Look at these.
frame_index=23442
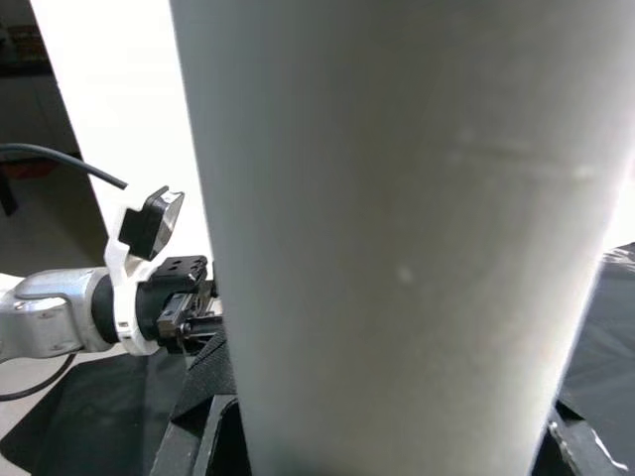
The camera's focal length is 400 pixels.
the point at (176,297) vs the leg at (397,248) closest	the leg at (397,248)
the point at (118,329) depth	0.25 m
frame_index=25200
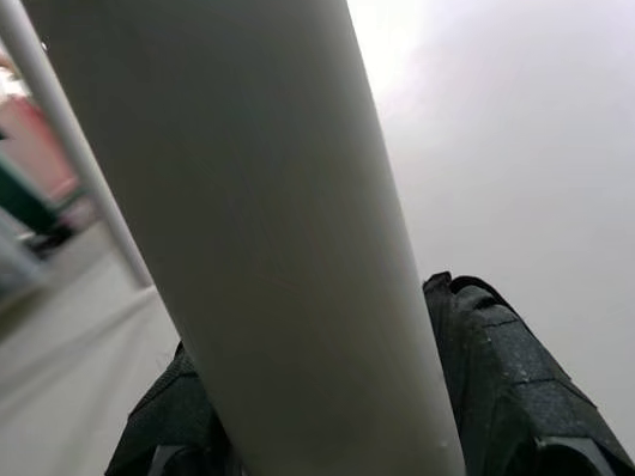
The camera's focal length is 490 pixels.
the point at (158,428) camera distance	0.06 m
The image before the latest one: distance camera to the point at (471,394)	0.05 m
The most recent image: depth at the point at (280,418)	0.06 m
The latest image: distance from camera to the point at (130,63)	0.06 m
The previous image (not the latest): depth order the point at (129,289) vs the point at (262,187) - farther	the point at (129,289)
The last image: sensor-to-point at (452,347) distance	0.07 m
